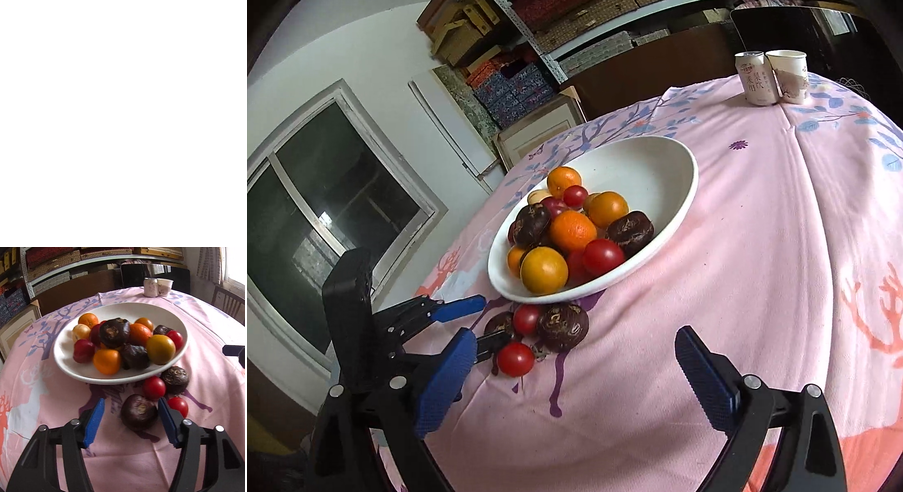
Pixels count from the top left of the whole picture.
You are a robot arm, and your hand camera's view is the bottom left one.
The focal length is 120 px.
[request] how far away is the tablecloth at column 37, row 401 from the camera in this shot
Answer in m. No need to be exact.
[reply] 0.16 m
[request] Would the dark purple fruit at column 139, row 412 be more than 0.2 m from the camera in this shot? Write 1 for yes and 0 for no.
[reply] 0
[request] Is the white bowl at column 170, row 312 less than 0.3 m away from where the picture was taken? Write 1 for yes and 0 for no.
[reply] 1
